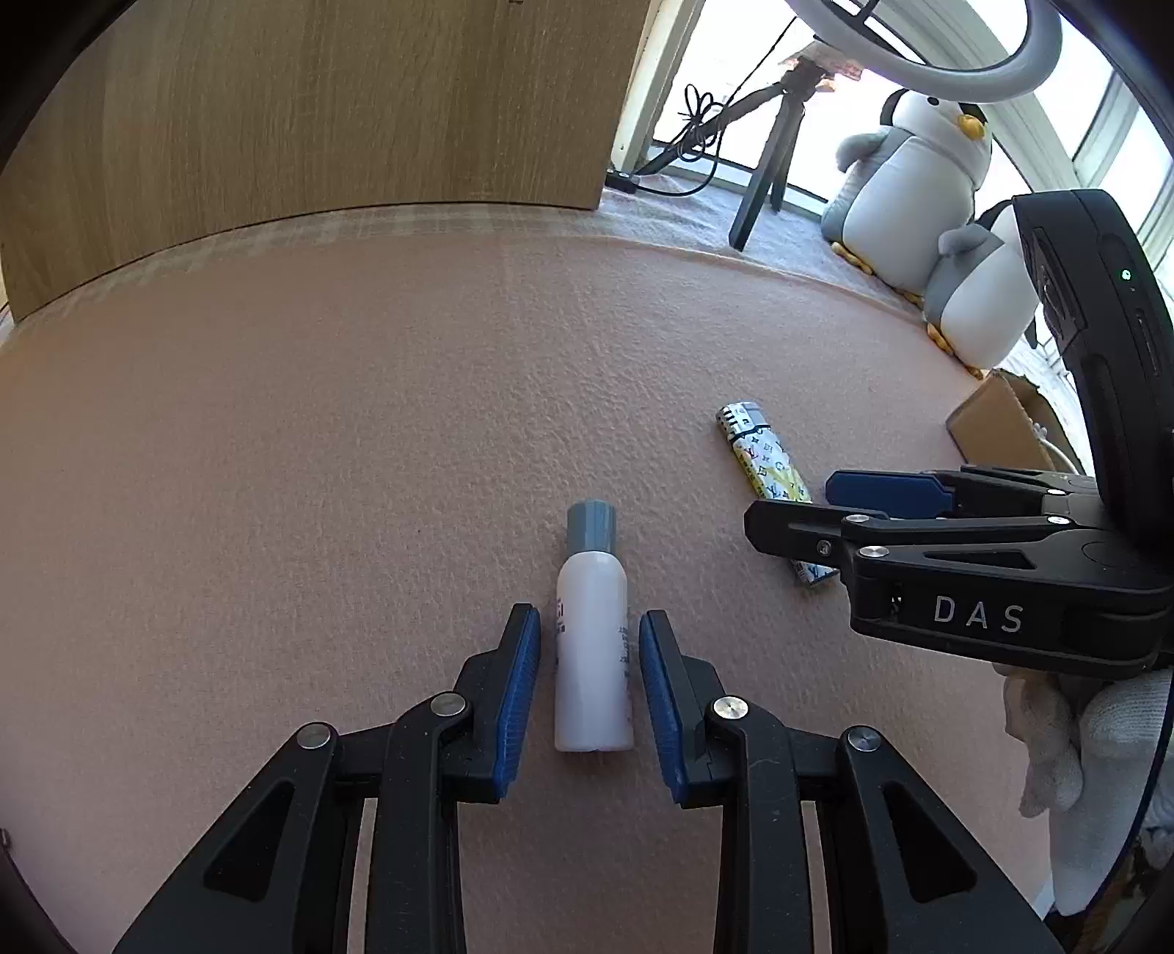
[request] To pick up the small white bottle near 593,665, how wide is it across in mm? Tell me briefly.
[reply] Approximately 20 millimetres.
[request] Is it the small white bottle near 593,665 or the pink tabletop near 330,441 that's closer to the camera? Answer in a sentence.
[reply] That's the small white bottle.
